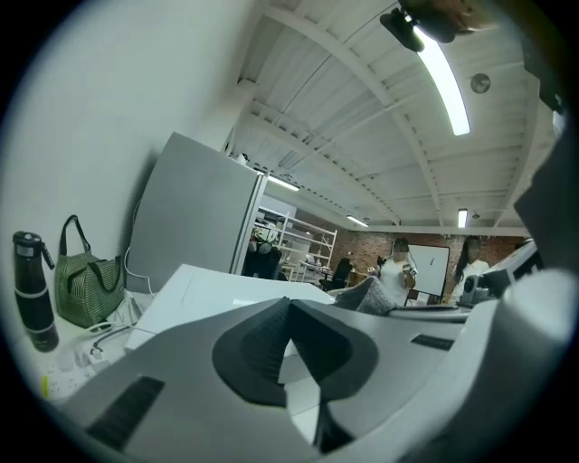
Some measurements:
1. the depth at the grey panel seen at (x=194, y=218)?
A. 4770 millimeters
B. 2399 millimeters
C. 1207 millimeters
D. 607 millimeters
D
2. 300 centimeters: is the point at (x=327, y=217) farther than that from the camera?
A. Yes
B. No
A
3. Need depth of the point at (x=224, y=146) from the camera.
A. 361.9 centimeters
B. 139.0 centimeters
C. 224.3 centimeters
B
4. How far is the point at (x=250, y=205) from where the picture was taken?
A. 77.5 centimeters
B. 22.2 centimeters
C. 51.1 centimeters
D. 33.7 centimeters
A
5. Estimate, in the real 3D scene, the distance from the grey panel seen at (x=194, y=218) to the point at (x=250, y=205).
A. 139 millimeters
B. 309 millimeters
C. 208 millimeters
B
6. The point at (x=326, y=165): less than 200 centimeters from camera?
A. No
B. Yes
A
